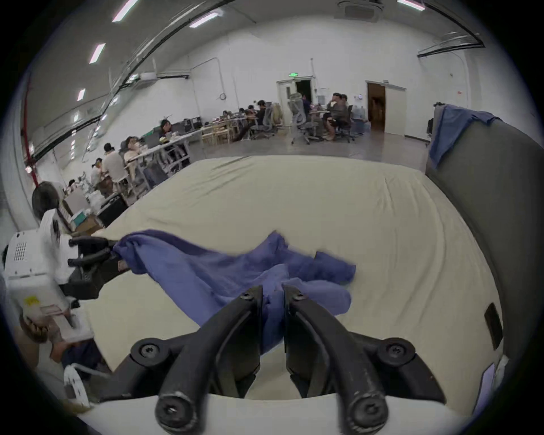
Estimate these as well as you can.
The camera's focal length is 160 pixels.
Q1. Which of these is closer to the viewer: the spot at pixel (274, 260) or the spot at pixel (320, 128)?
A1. The spot at pixel (274, 260)

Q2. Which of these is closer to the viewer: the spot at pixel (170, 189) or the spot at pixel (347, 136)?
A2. The spot at pixel (170, 189)

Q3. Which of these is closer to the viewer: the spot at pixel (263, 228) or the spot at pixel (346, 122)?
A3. The spot at pixel (263, 228)

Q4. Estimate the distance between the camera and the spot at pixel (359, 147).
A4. ~320 cm

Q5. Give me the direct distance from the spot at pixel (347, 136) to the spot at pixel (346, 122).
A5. ~46 cm

